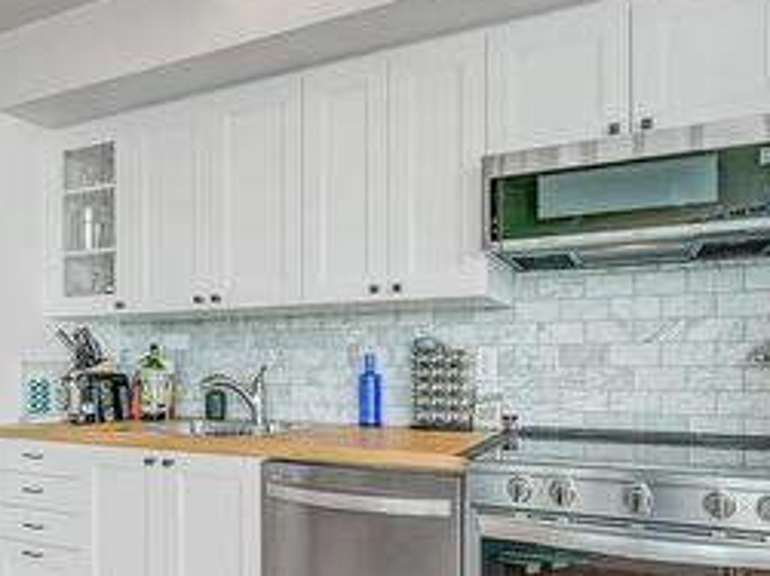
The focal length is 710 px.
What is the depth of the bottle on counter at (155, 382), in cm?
319.9
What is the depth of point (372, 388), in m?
2.764
